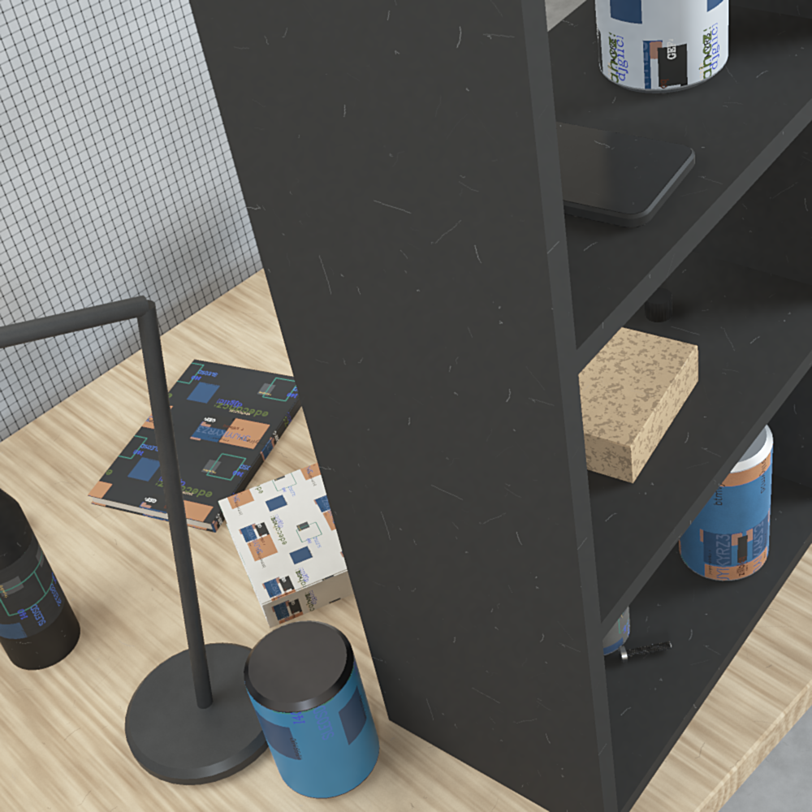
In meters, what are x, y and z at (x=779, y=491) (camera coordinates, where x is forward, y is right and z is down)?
(1.046, 0.294, 0.067)

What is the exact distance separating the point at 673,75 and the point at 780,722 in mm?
451

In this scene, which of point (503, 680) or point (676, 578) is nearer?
point (503, 680)

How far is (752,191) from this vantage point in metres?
0.90

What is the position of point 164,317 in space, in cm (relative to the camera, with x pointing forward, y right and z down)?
(146.0, -26.6, -9.7)

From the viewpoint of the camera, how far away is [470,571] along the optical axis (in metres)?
0.75

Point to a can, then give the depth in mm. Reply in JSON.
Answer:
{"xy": [313, 708], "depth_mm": 850}

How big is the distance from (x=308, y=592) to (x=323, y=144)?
1.671 feet

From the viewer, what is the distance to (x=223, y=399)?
1.24 m

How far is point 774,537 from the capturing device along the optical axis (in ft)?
3.32

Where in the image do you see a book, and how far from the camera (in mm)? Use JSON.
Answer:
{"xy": [209, 442], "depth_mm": 1200}

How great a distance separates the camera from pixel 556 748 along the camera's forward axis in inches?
32.40

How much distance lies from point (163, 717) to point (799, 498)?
0.51 m

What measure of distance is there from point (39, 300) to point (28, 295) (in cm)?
1.5

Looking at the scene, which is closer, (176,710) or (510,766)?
(510,766)

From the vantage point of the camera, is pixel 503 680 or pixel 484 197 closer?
pixel 484 197

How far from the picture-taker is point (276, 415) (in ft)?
3.98

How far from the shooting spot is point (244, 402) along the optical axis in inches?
48.59

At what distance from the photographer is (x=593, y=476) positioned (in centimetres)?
81.6
